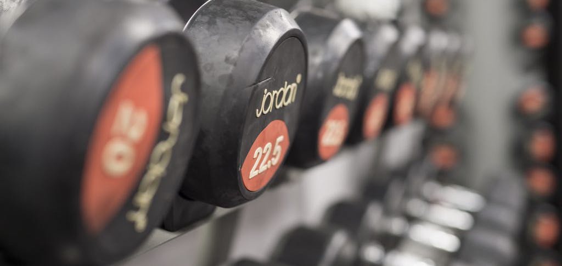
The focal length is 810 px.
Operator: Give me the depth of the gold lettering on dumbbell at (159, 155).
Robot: 52.8 cm
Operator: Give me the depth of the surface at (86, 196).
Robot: 46.5 cm
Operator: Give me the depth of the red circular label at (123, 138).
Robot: 48.0 cm
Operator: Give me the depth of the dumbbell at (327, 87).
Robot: 81.1 cm
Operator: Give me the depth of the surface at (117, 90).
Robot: 46.5 cm
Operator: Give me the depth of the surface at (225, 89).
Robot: 60.3 cm
